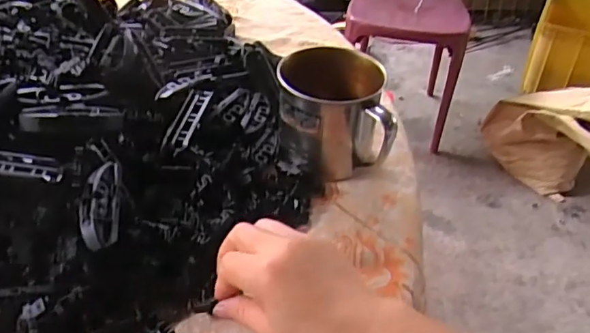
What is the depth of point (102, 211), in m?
0.365
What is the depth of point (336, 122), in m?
0.431
